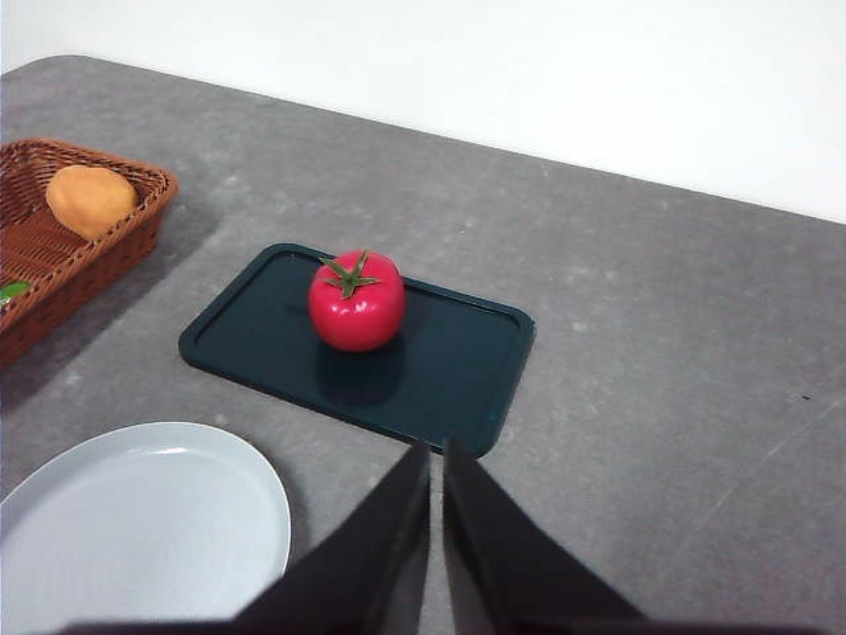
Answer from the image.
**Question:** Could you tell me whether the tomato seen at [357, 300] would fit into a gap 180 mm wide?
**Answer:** Yes

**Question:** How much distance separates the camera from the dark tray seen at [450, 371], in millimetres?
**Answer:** About 483 mm.

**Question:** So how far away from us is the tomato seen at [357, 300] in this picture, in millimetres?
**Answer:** Looks like 453 mm.

